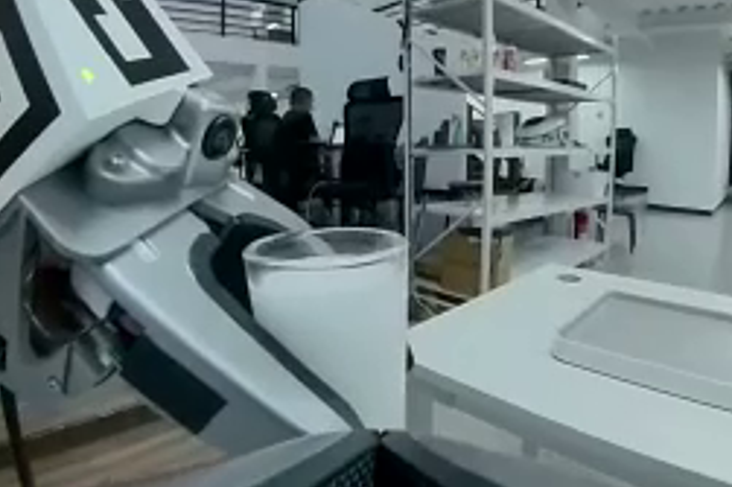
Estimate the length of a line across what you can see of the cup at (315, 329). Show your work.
Physical size ≈ 4.7 cm
Endpoints: (266, 329), (406, 329)
Apparent size = 406 - 266 = 140 px
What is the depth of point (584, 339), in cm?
56.2
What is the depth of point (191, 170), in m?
0.15
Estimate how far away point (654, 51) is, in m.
5.49
